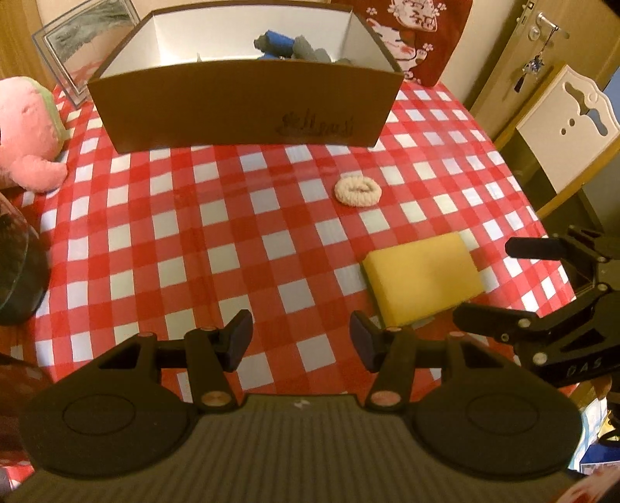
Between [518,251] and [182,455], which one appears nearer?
[182,455]

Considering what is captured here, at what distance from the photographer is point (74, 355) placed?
0.202 meters

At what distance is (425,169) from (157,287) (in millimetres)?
349

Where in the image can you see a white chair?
(561,128)

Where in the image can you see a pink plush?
(27, 131)

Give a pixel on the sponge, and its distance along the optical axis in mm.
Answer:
[424, 282], 240 mm

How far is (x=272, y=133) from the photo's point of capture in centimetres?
32.1

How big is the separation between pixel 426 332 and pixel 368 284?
0.248 ft

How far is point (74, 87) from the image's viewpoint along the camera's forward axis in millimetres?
318

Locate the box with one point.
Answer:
[240,104]

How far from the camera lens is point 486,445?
38 mm

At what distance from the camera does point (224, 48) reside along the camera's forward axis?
1.347ft

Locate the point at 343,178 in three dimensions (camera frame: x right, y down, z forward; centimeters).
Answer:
(4.8, -7.5, 31.2)

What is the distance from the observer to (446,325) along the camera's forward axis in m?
0.255

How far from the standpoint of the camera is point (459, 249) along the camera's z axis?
0.258 meters

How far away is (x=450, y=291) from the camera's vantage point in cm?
23.9

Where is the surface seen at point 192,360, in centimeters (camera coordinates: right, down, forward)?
(-3.2, 3.4, 7.7)

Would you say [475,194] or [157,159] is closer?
[157,159]

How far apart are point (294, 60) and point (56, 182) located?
1.075ft

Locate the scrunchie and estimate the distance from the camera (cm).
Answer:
(358, 190), 31.6 cm

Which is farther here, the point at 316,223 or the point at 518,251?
the point at 316,223

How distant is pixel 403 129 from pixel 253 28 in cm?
30.3
